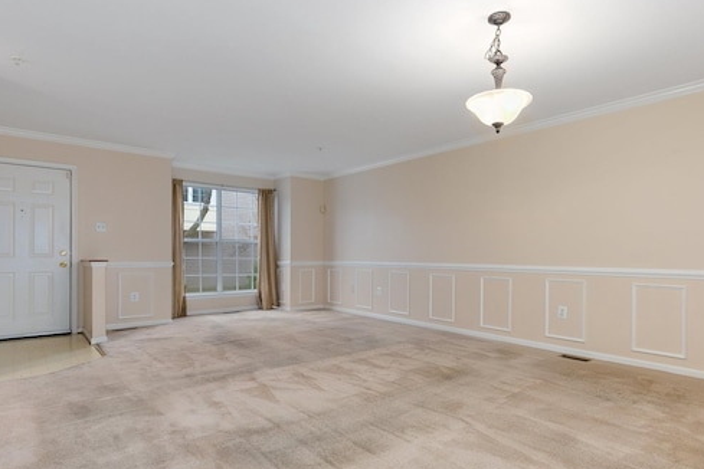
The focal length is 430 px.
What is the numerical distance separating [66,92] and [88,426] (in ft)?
9.79

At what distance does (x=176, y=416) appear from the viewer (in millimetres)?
2754

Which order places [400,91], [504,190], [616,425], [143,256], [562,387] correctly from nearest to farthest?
[616,425] → [562,387] → [400,91] → [504,190] → [143,256]

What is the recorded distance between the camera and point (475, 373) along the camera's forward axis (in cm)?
360

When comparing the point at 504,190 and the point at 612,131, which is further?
the point at 504,190

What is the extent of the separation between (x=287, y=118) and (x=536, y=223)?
2.98m

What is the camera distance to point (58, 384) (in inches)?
136

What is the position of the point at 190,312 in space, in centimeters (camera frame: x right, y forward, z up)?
(-264, 715, -131)

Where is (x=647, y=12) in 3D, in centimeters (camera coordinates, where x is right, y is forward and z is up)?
(176, 248, 132)

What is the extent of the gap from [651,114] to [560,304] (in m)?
2.01

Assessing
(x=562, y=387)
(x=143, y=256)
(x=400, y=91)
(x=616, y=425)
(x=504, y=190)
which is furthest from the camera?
(x=143, y=256)

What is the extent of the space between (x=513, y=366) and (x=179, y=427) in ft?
9.22

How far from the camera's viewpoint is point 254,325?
19.9ft

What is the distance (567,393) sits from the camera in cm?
305

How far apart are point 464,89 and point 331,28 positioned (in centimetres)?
149

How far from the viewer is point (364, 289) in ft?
23.1

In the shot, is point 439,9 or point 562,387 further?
point 562,387

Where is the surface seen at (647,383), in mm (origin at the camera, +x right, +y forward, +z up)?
(2390, 3251, -1206)

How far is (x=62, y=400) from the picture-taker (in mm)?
3089

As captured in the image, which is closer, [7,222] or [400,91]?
[400,91]

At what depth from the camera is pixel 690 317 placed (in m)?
3.49

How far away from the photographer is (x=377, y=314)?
672 cm

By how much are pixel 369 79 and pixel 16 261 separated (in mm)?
4732
